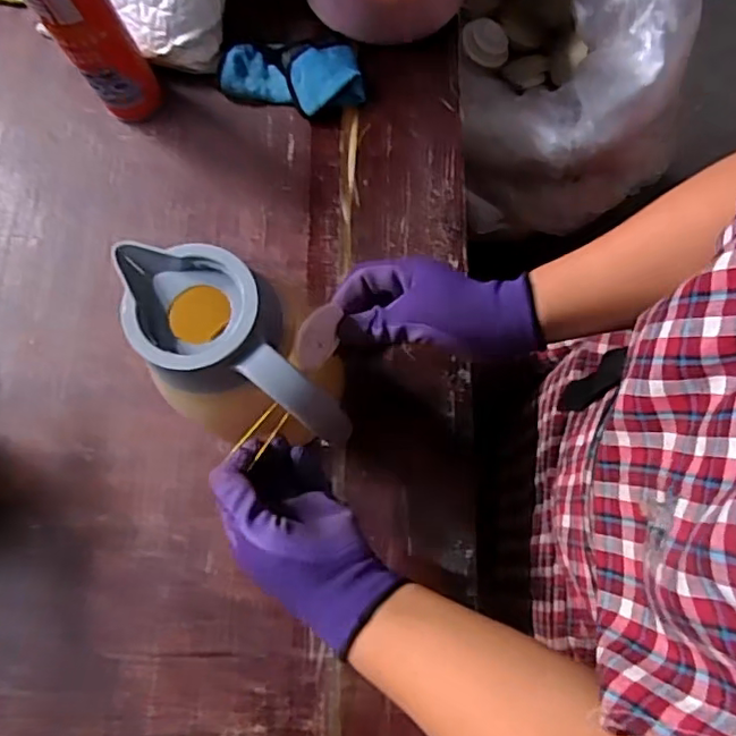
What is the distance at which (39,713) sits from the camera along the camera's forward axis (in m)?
0.59

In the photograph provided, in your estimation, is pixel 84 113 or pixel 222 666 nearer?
pixel 222 666

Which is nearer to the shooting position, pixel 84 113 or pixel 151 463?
pixel 151 463

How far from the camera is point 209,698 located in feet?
1.90

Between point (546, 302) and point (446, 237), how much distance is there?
25.6 cm

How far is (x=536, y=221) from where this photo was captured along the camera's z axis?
969mm

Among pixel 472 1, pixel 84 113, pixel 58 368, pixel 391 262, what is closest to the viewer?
pixel 391 262

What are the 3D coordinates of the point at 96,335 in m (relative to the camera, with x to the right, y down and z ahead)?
(-0.268, -0.035, 0.672)

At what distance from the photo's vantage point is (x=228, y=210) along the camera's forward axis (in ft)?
2.30

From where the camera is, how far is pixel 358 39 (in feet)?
2.38

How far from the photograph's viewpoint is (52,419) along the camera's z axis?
0.66m

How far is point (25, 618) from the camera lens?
0.61m

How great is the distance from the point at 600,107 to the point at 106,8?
0.58 metres

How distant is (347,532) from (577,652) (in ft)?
0.72

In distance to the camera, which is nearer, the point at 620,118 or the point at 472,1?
the point at 620,118

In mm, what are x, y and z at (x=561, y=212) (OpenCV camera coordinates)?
(313, -250, 970)

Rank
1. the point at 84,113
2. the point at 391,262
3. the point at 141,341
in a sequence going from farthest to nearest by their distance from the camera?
the point at 84,113
the point at 391,262
the point at 141,341

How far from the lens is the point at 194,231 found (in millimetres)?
699

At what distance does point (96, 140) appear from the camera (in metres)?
0.75

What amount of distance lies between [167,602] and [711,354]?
51.7 centimetres

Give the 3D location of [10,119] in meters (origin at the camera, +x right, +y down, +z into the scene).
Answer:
(-0.401, -0.286, 0.762)

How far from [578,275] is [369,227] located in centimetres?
29.9

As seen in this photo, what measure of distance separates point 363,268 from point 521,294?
0.12 metres
